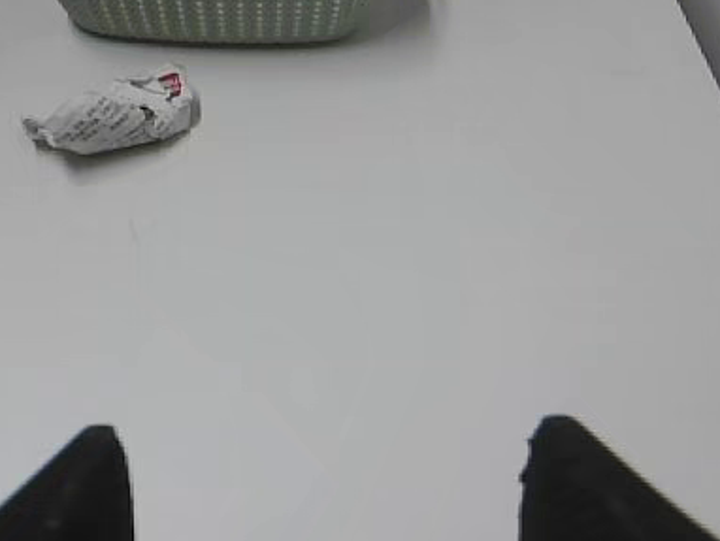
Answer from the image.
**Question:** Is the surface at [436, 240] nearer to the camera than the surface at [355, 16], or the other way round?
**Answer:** surface at [436, 240]

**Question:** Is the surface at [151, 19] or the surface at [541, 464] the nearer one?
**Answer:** surface at [541, 464]

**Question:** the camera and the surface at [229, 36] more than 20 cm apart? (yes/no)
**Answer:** Yes.

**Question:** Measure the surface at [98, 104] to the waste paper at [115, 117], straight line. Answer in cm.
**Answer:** 1.0

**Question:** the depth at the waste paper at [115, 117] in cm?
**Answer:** 44.6

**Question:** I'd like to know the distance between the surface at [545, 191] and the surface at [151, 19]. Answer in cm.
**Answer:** 22.8

